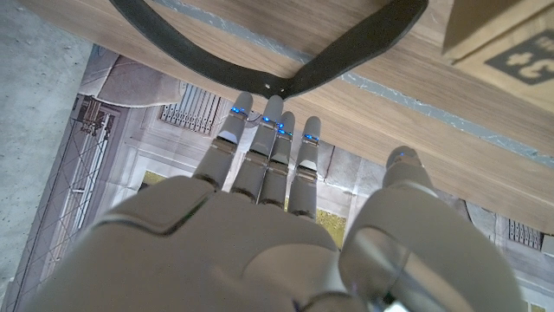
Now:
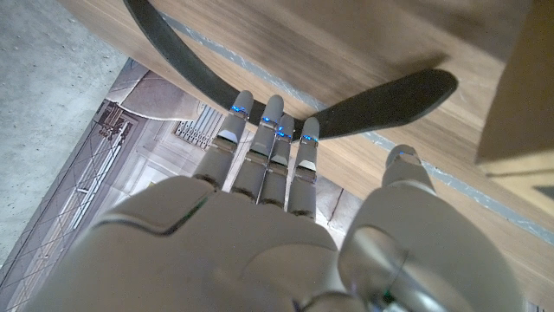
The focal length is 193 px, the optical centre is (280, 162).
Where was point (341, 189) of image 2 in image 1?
[333, 146]
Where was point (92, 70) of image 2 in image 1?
[55, 65]
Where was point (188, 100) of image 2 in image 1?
[168, 82]
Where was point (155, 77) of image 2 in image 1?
[127, 62]
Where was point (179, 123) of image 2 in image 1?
[163, 107]
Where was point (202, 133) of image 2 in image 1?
[188, 114]
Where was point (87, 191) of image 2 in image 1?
[83, 190]
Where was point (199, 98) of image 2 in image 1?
[179, 77]
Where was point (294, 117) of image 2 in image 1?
[281, 77]
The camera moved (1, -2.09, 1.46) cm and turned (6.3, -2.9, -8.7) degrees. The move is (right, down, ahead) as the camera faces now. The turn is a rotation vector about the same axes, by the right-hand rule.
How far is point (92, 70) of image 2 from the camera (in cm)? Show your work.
Match in image 1: (55, 65)
Lens distortion: small, but non-square pixels can throw off triangulation
Depth ≈ 53.7 cm
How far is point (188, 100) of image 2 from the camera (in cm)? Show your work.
Match in image 1: (168, 82)
Lens distortion: small, but non-square pixels can throw off triangulation
Depth ≈ 51.0 cm
